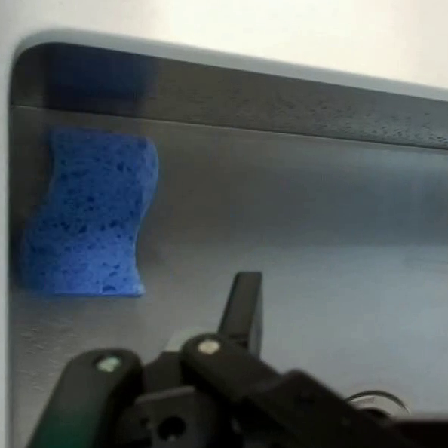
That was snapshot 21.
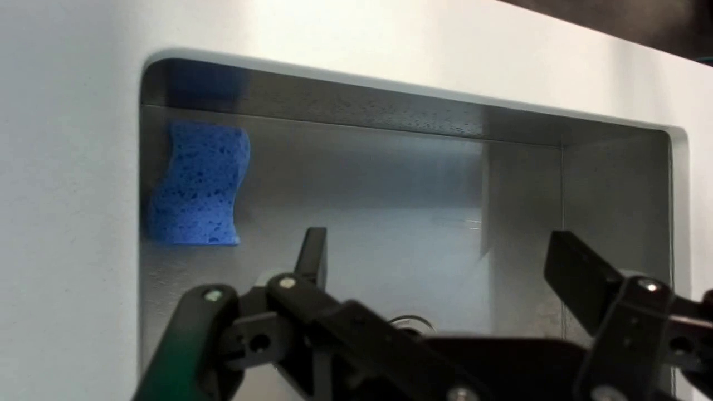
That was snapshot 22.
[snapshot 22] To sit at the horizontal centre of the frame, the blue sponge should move right.
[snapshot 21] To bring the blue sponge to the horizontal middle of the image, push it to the right.
